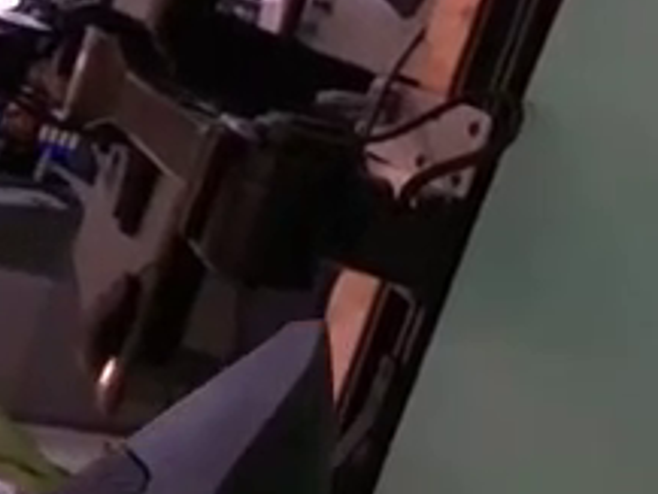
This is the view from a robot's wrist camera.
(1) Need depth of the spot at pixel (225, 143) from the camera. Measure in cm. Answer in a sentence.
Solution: The spot at pixel (225, 143) sits about 50.8 centimetres away.
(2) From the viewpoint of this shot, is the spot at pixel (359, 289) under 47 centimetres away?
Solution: no
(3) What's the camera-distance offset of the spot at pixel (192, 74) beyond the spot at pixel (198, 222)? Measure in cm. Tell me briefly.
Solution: Close to 50.1 centimetres.
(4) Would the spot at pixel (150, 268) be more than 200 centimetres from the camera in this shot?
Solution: no
